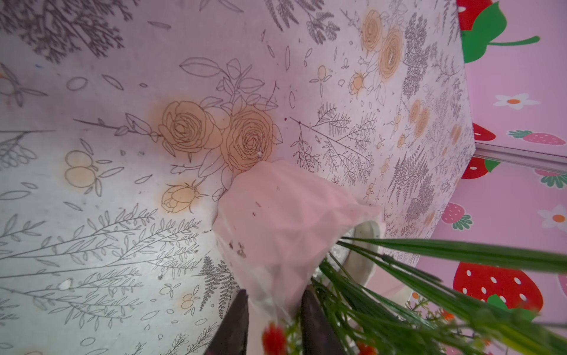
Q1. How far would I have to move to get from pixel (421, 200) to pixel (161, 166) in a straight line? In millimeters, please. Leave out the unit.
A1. 479

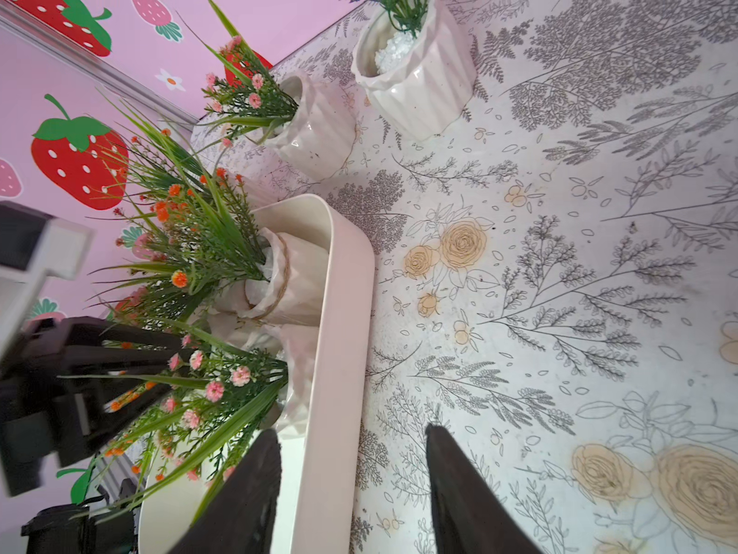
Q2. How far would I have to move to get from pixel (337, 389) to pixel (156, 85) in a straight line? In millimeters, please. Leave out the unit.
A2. 829

